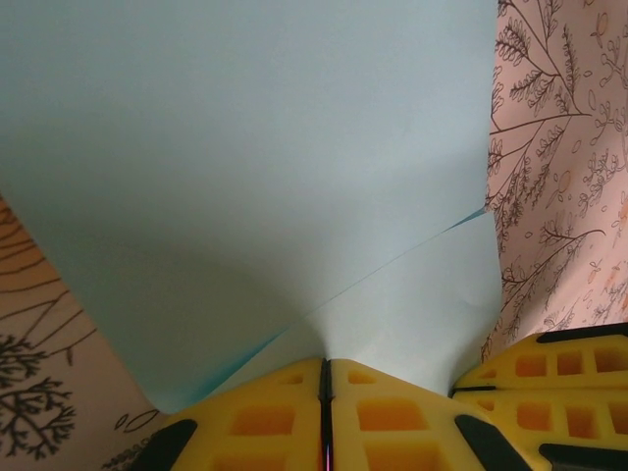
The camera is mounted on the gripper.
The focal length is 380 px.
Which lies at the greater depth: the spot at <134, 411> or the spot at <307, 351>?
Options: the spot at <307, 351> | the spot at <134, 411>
the spot at <307, 351>
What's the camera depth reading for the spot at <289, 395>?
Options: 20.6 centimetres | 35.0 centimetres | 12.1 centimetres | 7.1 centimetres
7.1 centimetres
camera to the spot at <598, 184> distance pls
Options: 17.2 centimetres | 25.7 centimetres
17.2 centimetres
